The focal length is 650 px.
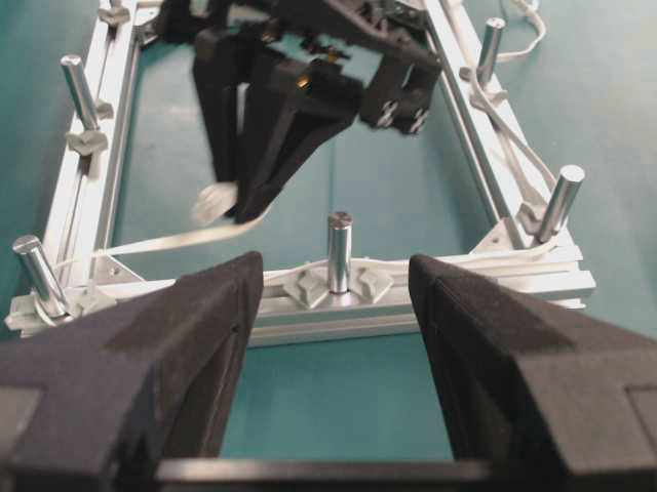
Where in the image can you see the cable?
(177, 241)

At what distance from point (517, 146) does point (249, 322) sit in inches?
12.52

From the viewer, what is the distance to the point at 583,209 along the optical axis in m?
0.433

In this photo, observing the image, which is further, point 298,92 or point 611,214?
point 611,214

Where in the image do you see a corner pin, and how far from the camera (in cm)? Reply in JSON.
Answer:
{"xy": [31, 273], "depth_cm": 31.1}

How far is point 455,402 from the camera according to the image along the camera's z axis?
0.131 m

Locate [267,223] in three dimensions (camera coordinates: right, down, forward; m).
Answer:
(-0.032, -0.012, 0.428)

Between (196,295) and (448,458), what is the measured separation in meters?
0.246

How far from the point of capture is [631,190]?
44.5 cm

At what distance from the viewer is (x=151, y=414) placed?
8.9cm

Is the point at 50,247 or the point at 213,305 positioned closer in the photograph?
the point at 213,305

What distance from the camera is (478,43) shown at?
513 mm

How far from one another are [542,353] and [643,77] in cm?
52.2

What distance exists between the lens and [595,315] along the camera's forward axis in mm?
375

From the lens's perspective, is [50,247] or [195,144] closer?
[50,247]

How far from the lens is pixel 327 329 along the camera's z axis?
35.9cm

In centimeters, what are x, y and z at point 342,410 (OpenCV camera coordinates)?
(1.3, 8.8, 34.0)

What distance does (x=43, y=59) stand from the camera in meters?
0.557

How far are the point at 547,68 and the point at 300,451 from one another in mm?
386
